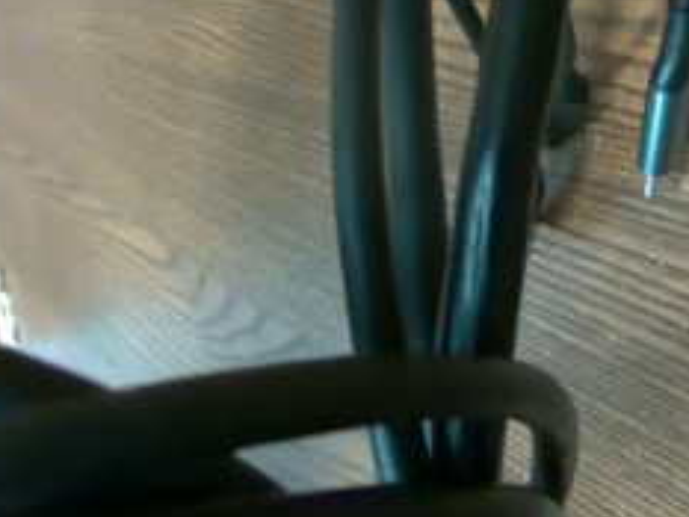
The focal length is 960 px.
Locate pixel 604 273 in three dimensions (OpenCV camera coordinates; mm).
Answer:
(59, 3, 210)

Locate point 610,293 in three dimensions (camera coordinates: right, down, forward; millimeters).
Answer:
(60, 8, 210)

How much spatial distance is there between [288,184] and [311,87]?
0.045 m

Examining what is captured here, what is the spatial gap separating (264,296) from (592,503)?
18.6 centimetres

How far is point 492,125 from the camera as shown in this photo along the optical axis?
7.4 cm

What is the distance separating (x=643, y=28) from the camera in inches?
7.20

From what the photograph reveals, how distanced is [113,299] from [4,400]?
536mm

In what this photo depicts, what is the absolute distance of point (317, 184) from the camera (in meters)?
0.327

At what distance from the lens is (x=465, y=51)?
0.236 metres

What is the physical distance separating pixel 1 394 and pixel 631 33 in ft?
0.506

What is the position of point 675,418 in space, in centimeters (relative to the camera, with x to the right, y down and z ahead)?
(7.2, 3.5, 20.0)

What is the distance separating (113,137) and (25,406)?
1.553 ft

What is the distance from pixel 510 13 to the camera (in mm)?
73

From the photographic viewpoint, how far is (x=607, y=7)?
19.0 cm

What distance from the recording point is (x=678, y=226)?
18.7 cm

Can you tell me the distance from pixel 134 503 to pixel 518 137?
0.037 metres

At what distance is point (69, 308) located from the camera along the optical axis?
27.92 inches

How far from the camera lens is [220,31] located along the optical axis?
1.207ft
